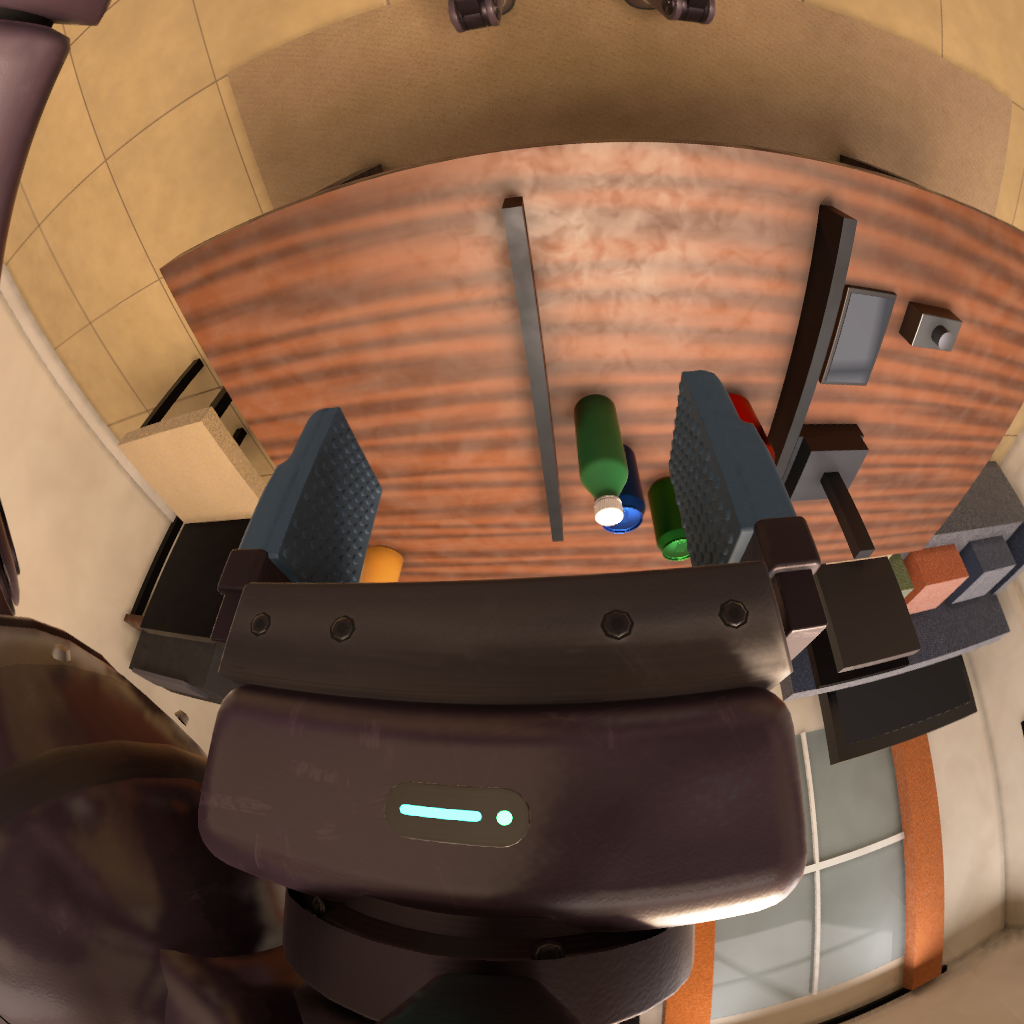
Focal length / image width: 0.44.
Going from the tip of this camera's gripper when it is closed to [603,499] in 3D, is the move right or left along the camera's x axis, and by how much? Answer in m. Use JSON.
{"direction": "right", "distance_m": 0.095}

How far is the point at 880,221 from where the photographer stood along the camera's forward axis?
0.31 meters

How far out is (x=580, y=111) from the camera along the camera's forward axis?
75.2 cm

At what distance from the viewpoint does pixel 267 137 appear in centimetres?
75.6

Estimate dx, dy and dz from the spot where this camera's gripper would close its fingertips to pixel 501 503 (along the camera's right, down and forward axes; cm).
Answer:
(-1.7, 0.9, 60.6)

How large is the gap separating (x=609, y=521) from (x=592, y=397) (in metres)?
0.17

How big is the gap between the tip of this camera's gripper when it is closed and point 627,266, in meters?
0.39

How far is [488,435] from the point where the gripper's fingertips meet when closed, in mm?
499

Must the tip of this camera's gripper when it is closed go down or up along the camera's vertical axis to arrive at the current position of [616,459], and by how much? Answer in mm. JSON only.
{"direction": "up", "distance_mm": 35}

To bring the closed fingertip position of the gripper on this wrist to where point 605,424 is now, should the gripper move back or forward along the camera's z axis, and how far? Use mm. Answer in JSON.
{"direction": "forward", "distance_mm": 385}

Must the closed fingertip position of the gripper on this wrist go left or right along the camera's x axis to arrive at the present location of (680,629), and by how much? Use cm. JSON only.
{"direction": "right", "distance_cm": 2.4}

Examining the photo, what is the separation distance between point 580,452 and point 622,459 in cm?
5.1

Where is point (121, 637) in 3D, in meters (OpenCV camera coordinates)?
(-1.944, 0.625, 1.580)

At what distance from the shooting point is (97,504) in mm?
1513

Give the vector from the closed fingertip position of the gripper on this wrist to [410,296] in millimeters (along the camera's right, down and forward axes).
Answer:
(-114, -219, 326)

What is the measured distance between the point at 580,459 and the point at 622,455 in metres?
0.05

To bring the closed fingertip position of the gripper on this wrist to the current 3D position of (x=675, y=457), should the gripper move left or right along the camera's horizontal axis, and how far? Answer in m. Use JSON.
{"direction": "right", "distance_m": 0.047}

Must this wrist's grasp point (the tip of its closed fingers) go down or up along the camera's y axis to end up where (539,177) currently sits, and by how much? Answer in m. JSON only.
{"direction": "up", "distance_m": 0.298}

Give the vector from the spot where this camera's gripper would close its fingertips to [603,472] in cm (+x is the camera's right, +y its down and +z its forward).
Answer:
(9.8, -2.0, 34.6)

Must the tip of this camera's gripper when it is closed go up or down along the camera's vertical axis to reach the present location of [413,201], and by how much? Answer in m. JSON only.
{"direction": "up", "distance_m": 0.288}
